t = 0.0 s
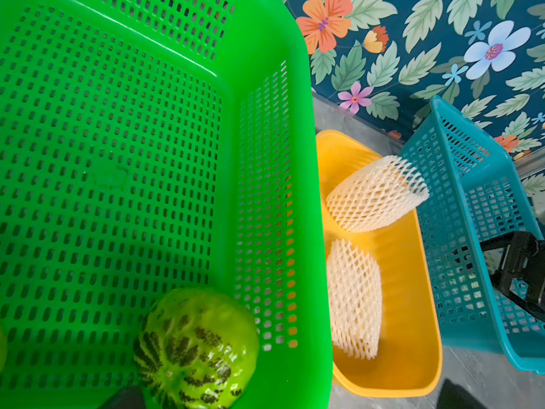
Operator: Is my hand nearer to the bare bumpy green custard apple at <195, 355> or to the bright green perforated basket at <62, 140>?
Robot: The bare bumpy green custard apple.
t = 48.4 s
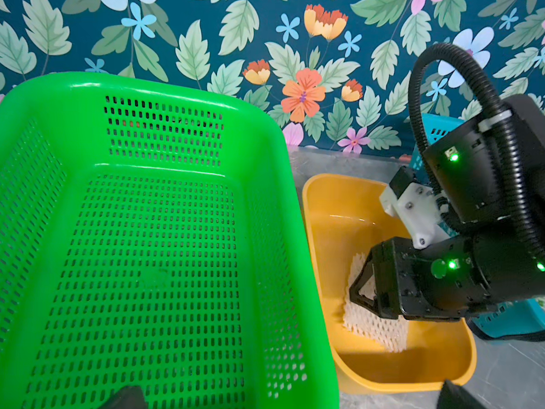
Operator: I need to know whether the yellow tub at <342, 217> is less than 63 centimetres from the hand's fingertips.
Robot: Yes.
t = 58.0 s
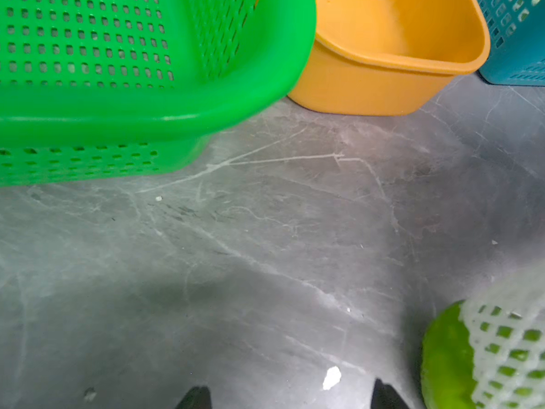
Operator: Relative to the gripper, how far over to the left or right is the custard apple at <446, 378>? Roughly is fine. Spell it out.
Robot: Right: seven centimetres.
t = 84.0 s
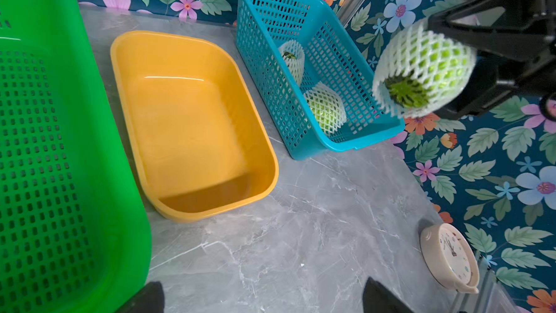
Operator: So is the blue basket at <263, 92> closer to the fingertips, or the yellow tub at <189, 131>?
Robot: The yellow tub.
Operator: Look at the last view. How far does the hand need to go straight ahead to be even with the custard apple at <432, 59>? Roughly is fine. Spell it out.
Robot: Fifteen centimetres.
